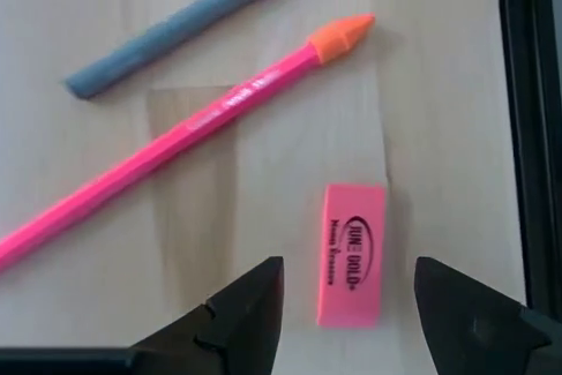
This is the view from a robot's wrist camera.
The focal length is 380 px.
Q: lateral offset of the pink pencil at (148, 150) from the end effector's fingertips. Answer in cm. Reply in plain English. The left-right offset of the pink pencil at (148, 150) with respect to the end effector is 6.9cm to the left.
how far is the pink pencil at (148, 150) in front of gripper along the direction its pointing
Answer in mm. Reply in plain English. Counting only the direction the gripper points, the pink pencil at (148, 150) is ahead of the jaw tips by 28mm.
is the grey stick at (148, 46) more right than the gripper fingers no
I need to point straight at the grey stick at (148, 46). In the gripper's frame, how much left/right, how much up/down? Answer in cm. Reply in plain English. Aligning the claw with the grey stick at (148, 46) in the end effector's frame takes 6.9cm to the left and 6.5cm up.
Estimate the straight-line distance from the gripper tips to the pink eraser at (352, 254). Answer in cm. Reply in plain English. The pink eraser at (352, 254) sits 2.3cm from the gripper's fingertips.
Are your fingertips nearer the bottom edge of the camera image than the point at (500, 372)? No.
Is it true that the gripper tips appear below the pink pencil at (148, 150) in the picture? Yes.
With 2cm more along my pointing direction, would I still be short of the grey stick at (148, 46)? yes
